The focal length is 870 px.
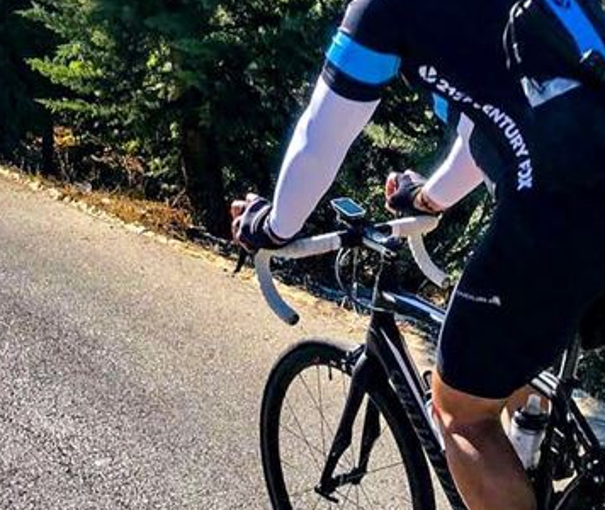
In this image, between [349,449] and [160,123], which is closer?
[349,449]

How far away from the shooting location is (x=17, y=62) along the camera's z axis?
44.5 ft

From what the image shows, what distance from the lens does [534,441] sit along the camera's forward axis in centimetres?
235

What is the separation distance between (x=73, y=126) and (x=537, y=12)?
417 inches

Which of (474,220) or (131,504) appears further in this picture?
(474,220)

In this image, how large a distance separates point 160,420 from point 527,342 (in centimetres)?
264

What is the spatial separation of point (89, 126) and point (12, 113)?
2.50m

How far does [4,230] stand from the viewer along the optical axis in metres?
7.75

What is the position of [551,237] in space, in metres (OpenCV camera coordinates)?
(0.58, -0.04, 2.04)

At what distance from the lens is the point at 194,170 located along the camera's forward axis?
906cm

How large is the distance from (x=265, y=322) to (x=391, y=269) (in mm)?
3104

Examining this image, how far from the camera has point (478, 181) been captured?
2.75m

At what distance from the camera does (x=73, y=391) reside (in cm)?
465

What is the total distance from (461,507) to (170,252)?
16.7 feet

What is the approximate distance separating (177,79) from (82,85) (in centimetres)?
140

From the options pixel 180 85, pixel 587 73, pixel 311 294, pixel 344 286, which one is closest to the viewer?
pixel 587 73

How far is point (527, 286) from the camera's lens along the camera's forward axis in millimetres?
2063

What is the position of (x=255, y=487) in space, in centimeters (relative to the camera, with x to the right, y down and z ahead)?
(-20, 102, 375)

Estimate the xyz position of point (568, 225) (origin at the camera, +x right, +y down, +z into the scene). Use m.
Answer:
(0.61, -0.07, 2.03)

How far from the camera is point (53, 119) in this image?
13.4m

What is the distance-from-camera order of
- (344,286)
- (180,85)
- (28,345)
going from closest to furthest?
(344,286) < (28,345) < (180,85)

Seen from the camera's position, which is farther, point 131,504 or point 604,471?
point 131,504

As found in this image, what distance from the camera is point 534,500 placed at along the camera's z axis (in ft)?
7.22
